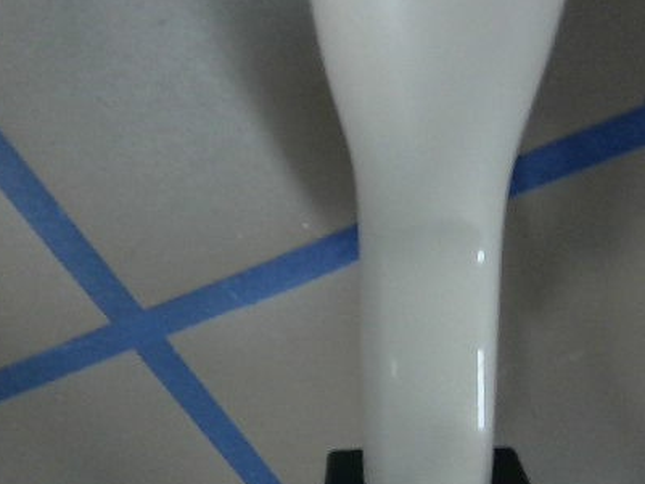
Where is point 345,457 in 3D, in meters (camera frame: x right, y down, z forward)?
(0.005, 0.044, 0.154)

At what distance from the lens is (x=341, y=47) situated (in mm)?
104

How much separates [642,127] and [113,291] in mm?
134

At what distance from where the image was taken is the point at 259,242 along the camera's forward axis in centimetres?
18.3

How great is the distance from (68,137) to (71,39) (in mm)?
23

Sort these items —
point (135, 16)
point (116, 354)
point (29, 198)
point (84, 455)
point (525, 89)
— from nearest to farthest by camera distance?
point (525, 89) → point (135, 16) → point (29, 198) → point (116, 354) → point (84, 455)

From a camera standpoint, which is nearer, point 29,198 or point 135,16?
point 135,16

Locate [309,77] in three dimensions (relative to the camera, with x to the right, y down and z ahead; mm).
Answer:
(-3, -35, 160)

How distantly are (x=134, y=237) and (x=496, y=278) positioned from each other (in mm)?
97

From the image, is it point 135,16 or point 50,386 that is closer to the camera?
point 135,16

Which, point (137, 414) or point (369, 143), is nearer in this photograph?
point (369, 143)

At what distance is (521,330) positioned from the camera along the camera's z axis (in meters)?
0.195

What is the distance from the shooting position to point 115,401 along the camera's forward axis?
8.45 inches

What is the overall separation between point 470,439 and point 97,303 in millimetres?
110

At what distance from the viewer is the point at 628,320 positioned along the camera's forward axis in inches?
7.57

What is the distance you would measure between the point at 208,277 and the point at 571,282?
9.2 cm

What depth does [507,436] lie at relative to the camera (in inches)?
8.55

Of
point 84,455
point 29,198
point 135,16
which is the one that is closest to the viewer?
point 135,16

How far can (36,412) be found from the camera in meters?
0.218

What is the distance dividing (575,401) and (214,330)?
103 mm

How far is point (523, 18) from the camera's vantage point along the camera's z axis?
0.324 feet

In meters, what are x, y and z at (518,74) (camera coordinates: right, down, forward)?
(0.028, -0.024, 0.104)

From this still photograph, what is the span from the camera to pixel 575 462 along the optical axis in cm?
22.2
